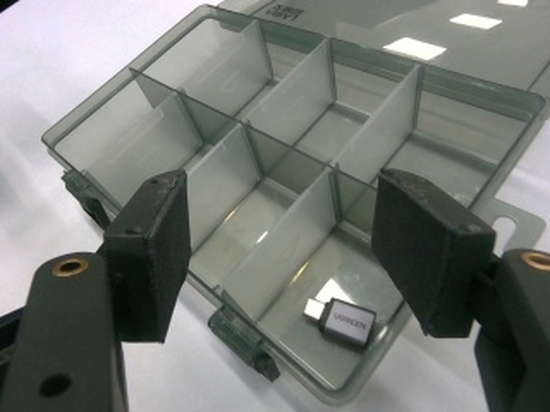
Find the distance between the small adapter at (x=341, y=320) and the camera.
14.5 centimetres
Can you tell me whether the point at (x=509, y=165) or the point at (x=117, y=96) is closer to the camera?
the point at (x=509, y=165)
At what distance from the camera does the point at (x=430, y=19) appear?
24.0 centimetres
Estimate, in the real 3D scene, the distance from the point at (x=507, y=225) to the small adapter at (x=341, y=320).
6.6 centimetres
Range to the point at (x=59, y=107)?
28.2 centimetres
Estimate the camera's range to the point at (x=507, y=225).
12.7 centimetres
